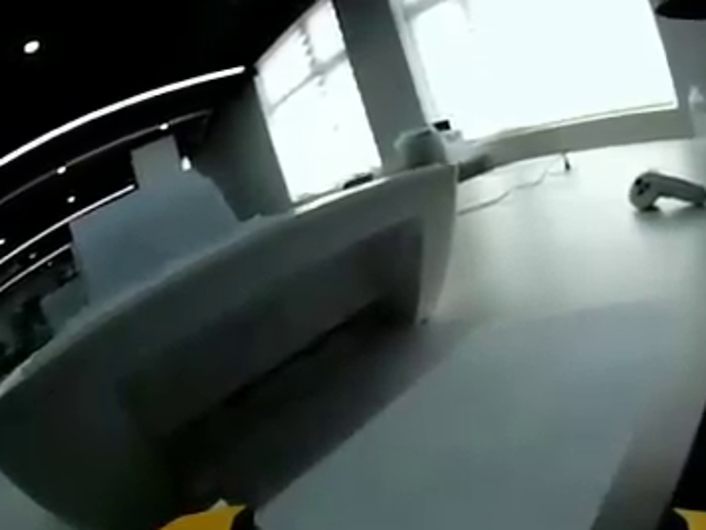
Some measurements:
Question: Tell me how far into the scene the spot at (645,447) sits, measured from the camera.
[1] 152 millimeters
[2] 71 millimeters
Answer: [1]

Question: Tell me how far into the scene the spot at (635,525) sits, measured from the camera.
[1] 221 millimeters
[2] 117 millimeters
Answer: [2]

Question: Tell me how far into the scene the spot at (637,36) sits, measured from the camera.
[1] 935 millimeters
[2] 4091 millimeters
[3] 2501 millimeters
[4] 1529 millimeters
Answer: [4]

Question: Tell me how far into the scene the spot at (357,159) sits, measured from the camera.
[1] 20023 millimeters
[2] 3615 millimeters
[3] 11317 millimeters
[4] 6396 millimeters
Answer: [2]

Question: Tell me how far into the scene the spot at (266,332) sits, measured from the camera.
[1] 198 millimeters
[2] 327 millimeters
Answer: [2]

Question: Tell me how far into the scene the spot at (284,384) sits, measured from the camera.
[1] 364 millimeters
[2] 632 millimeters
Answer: [1]

